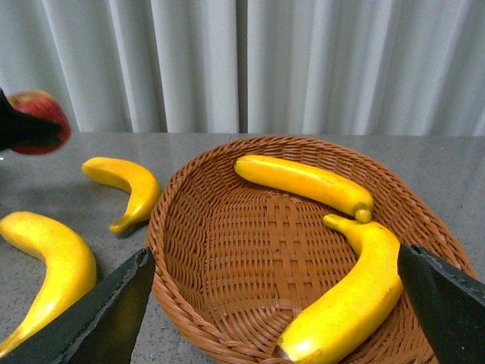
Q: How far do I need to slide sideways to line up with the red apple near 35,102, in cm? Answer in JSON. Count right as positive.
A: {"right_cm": -21.9}
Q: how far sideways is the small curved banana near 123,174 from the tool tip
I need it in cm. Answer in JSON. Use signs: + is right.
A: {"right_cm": -17.0}
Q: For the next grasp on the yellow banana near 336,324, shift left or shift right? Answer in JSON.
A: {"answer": "right"}
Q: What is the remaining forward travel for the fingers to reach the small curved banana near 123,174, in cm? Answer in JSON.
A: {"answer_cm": 28.3}
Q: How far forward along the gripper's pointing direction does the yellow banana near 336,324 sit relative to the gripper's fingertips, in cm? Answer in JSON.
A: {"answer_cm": 4.8}
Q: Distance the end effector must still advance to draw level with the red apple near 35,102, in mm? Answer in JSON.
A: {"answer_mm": 228}
